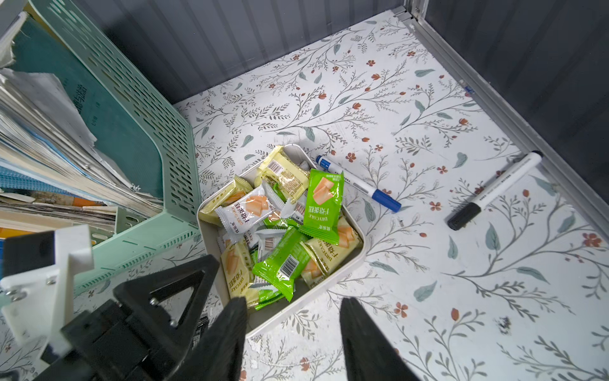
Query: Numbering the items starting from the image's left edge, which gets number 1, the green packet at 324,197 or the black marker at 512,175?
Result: The green packet.
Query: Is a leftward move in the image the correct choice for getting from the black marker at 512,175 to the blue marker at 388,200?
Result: Yes.
